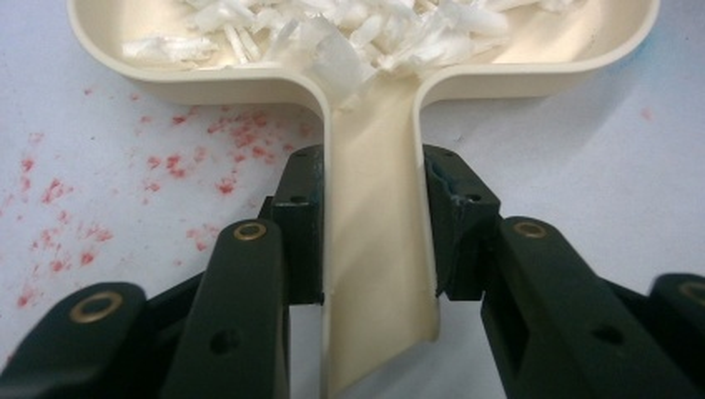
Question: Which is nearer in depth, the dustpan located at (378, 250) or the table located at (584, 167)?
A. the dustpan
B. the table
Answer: A.

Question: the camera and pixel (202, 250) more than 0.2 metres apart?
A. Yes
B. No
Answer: B.

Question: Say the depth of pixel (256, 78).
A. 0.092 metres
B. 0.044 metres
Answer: A.

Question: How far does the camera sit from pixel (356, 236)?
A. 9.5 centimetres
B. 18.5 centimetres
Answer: A.

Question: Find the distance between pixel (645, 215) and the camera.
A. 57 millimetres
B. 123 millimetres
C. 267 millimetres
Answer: B.

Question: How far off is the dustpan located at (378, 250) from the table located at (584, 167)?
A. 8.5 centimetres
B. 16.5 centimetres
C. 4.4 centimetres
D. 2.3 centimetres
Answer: A.

